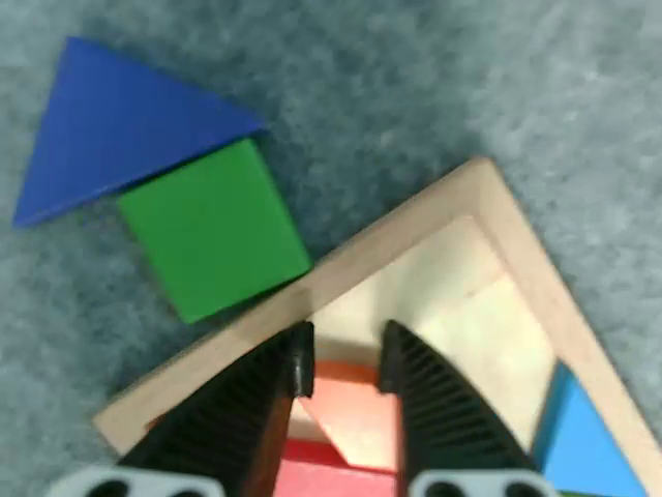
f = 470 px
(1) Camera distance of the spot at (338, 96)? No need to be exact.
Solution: 12 centimetres
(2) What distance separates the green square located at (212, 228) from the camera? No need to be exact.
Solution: 11 centimetres
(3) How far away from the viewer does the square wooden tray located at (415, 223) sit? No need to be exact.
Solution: 12 centimetres
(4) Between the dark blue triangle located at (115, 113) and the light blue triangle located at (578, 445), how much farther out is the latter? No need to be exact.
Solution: 2 centimetres
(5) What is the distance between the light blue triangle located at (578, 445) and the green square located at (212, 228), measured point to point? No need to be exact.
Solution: 11 centimetres
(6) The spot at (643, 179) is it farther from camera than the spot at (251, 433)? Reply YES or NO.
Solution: YES
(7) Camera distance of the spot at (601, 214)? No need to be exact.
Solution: 13 centimetres
